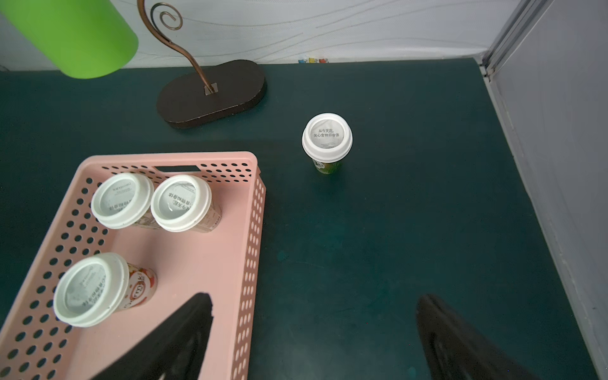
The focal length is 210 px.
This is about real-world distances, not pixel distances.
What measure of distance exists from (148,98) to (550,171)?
775 millimetres

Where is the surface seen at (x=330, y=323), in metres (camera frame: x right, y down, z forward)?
(0.026, 0.170, 0.281)

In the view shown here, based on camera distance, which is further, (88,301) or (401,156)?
(401,156)

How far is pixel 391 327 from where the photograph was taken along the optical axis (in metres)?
0.276

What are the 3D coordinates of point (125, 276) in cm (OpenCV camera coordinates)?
(-22.1, 10.1, 25.3)

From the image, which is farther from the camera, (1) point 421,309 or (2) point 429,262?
(2) point 429,262

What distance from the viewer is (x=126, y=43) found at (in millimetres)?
236

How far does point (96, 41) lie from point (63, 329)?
0.328 meters

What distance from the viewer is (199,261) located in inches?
12.61

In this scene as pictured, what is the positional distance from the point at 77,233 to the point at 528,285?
0.614m

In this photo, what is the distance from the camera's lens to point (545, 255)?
0.301m

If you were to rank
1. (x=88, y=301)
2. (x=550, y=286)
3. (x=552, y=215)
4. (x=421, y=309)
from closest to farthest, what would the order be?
(x=421, y=309), (x=88, y=301), (x=550, y=286), (x=552, y=215)

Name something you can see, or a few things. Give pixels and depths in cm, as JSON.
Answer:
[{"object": "green-labelled cup", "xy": [327, 136], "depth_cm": 30.7}]

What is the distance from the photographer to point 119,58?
237mm

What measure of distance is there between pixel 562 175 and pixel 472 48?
0.279 meters

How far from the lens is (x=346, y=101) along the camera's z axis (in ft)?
1.406

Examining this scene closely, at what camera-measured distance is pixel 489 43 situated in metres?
0.431

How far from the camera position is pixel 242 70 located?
0.451 m
